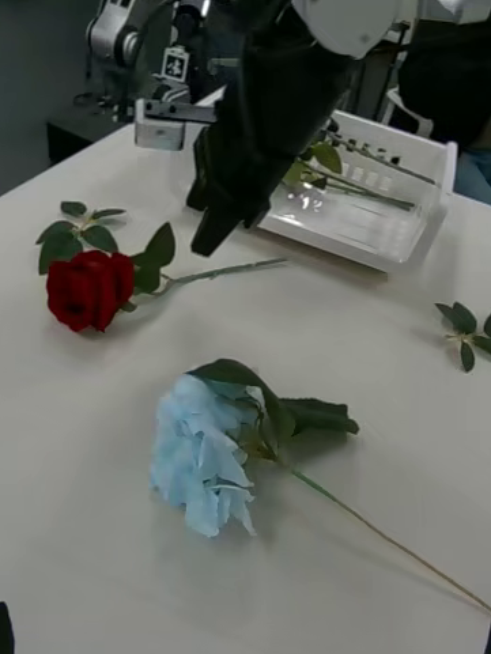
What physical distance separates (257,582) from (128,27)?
6.701 ft

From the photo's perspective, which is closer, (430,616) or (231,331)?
(430,616)

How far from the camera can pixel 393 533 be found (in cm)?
43.1

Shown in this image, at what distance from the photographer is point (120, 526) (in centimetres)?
39.6

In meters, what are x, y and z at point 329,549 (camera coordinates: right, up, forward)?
(0.066, -0.176, 0.410)

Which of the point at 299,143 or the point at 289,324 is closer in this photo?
the point at 299,143

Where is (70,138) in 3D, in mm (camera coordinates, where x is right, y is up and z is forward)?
(-725, 781, 2250)

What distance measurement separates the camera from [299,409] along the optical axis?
47.9 centimetres

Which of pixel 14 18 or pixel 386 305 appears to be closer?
pixel 386 305

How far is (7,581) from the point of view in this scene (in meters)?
0.353

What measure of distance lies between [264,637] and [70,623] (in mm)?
130

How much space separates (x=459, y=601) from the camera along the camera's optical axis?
0.396 metres

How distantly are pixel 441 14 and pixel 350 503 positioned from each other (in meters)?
0.385

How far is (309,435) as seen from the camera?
1.625 feet

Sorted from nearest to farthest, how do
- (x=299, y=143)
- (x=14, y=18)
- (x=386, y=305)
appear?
1. (x=299, y=143)
2. (x=386, y=305)
3. (x=14, y=18)

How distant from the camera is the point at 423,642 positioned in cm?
36.7

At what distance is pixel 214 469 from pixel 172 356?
0.611 feet

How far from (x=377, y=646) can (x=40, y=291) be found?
46.5cm

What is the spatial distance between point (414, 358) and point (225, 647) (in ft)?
1.249

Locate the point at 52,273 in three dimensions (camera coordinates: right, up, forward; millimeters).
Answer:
(-190, 52, 531)

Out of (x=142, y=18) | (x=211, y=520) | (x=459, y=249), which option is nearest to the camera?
(x=211, y=520)

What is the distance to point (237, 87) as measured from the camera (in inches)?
17.16

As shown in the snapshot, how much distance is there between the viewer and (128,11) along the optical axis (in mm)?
1922
